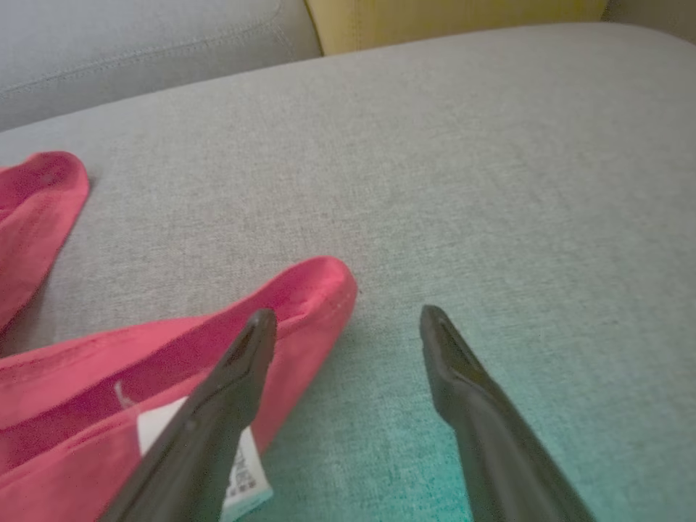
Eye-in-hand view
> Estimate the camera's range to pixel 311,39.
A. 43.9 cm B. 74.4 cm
A.
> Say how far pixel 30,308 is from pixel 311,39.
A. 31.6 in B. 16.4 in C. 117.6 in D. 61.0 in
B.
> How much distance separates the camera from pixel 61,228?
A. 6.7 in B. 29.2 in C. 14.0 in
A.
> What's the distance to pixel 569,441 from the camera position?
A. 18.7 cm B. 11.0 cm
B.
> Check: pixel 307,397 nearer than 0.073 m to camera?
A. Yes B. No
B.
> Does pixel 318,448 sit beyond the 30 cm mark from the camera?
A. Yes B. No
B.
